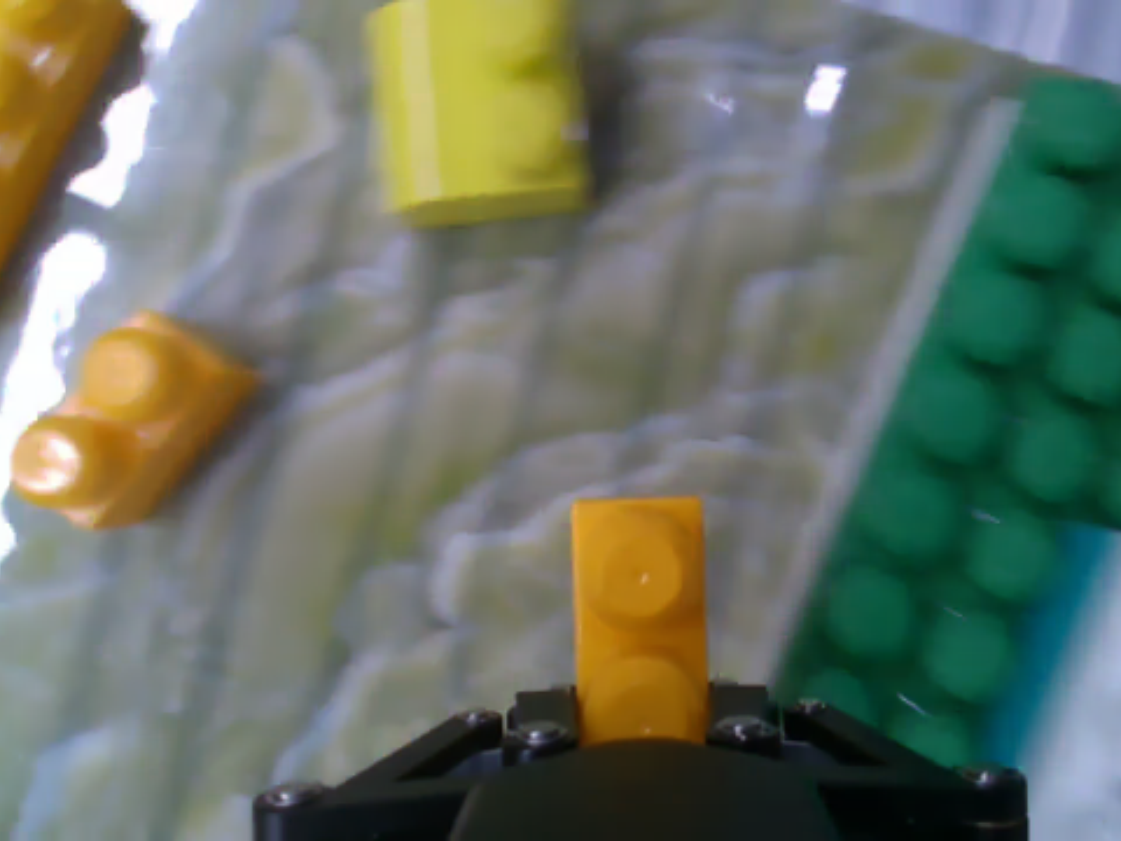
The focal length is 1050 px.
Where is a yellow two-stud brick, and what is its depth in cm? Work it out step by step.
Position in the image: (479, 117)
Opposite edges: (376, 117), (581, 100)
Span in the image = sqrt((581 - 376)^2 + (117 - 100)^2) = 206 px
Physical span: about 6.5 cm
Depth = focal length * physical span / span in the image = 1050 * 6.5 / 206 = 33.1 cm
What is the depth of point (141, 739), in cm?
35.4
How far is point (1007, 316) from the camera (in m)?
0.31
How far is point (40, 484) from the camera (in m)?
0.30
